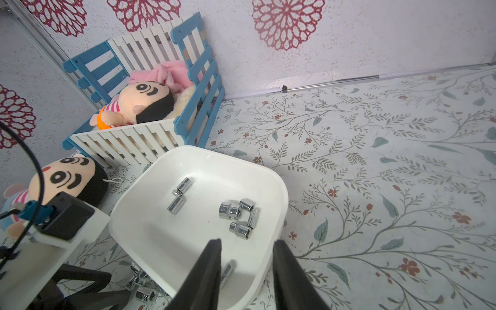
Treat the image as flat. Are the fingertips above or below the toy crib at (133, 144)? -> below
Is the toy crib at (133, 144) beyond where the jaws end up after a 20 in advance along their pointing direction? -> no
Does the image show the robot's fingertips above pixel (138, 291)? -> yes
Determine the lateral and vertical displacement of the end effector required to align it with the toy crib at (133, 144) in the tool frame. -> left: 10.0 in, down: 2.8 in
